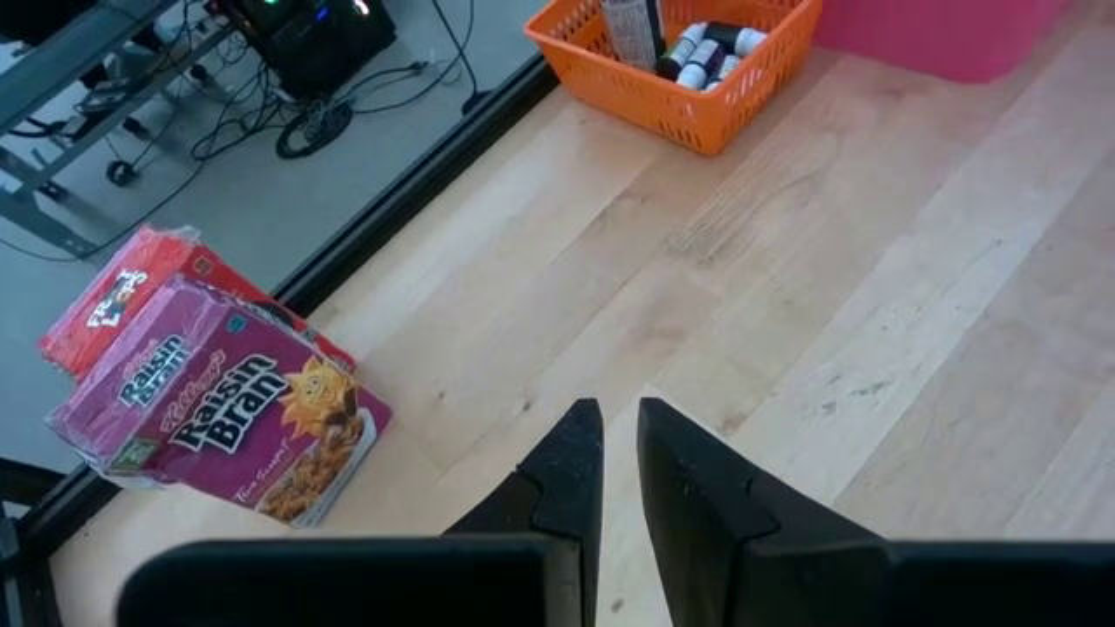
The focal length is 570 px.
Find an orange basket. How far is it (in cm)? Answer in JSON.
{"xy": [699, 119], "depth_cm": 29.8}
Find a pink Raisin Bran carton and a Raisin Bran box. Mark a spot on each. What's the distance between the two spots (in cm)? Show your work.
Pink Raisin Bran carton: at (215, 408), depth: about 22.6 cm
Raisin Bran box: at (161, 255), depth: about 23.7 cm
Difference across the image: about 7.0 cm
Depth difference = 23.7 - 22.6 = 1.1 cm
Distance = sqrt(difference across the image^2 + depth difference^2) = sqrt(7.0^2 + 1.1^2) = 7.1 cm
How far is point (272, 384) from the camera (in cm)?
24.2
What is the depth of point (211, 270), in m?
0.249
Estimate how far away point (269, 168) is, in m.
2.059
